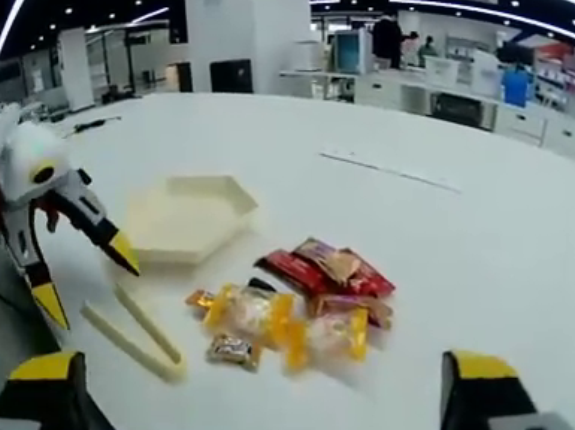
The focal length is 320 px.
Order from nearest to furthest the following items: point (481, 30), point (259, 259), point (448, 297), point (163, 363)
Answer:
point (163, 363), point (448, 297), point (259, 259), point (481, 30)

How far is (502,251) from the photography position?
1.162 feet

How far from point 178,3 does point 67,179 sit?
4009 mm

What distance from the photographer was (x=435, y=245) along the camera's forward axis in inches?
14.74

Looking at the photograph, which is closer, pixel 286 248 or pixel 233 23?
pixel 286 248

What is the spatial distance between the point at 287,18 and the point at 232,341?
3.479 metres

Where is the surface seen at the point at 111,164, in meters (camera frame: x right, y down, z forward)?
(-0.420, -0.122, 0.664)

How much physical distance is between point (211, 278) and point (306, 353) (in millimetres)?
144

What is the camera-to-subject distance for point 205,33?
2953mm

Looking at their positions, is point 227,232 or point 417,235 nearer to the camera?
point 227,232

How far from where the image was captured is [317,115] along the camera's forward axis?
1004 millimetres

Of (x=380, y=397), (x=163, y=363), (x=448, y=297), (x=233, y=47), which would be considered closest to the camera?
(x=380, y=397)

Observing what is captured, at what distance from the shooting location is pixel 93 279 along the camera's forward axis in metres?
0.317

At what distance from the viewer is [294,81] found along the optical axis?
10.552 ft

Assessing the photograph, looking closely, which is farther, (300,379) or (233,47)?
(233,47)

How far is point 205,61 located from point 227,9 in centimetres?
66.6

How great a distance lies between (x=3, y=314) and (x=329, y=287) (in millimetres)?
365

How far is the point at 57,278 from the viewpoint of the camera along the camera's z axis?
0.313 meters

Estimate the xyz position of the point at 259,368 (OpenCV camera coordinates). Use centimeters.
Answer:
(-2.1, 12.4, 23.3)

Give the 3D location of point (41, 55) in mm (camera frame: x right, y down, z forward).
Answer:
(-4900, -3289, 4286)

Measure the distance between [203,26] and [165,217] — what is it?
3325 mm

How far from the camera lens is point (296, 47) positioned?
2690mm

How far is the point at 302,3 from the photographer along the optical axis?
302.9 centimetres
